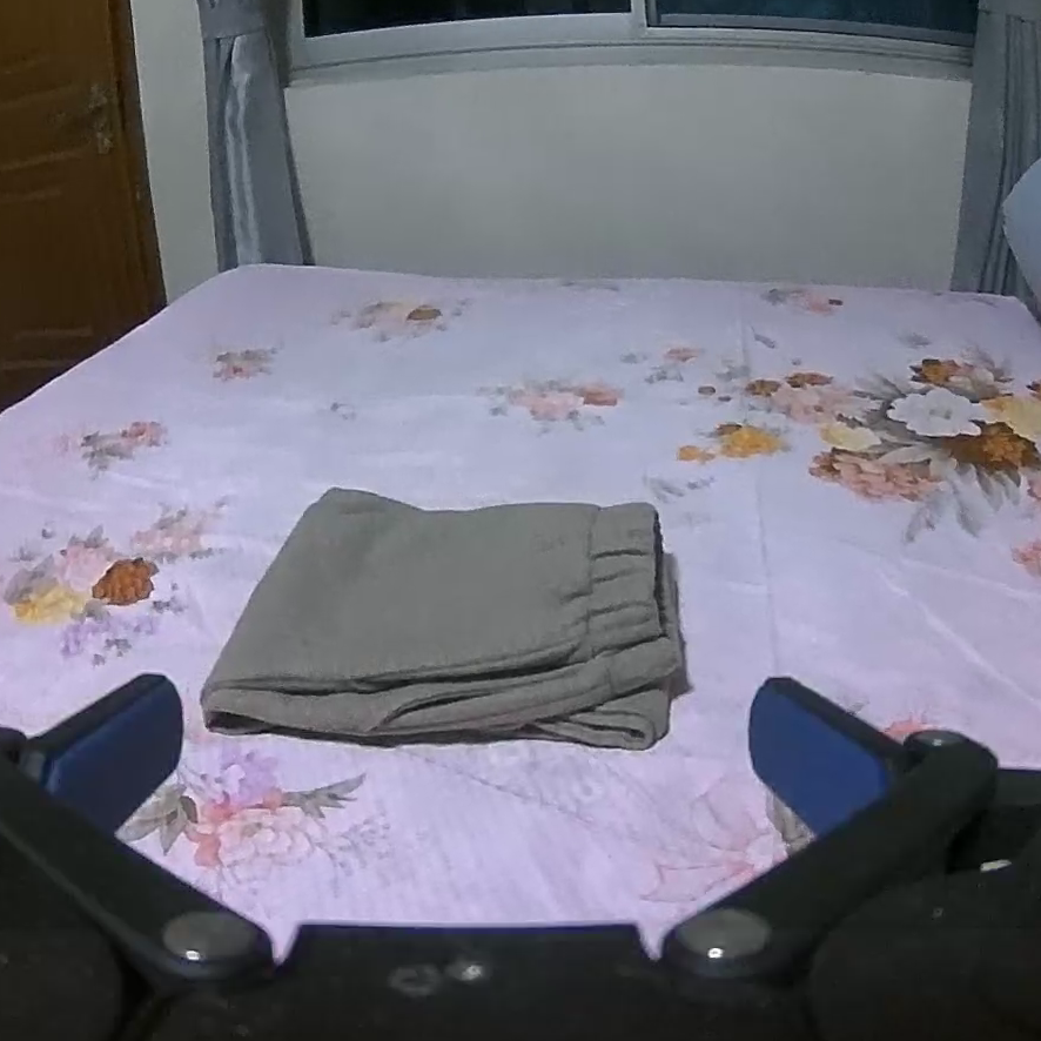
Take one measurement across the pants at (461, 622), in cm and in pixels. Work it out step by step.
Real size ≈ 29.7 cm
Endpoints: (241, 612), (681, 633)
Size in pixels = √((681 - 241)² + (633 - 612)²) = 441 px
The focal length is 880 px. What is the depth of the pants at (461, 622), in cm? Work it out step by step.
Distance = focal length · real size / size in pixels = 880 · 29.7 / 441 = 59.3 cm
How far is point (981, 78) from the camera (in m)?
1.464
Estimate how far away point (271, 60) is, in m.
1.803
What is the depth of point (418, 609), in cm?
56.6
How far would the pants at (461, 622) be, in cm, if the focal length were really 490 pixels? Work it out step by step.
Distance = focal length · real size / size in pixels = 490 · 29.7 / 441 = 33.0 cm
